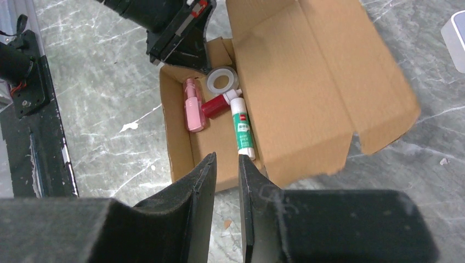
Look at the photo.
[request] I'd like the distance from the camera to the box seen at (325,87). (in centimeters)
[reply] 22.9
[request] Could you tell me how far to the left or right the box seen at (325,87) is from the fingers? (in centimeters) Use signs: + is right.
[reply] 9.1
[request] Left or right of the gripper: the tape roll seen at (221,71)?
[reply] left
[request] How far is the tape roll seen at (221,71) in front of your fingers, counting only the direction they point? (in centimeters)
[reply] 20.3
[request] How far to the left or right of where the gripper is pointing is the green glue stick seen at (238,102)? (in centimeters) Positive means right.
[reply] 0.7
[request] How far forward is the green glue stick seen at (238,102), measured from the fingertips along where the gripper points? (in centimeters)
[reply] 13.9
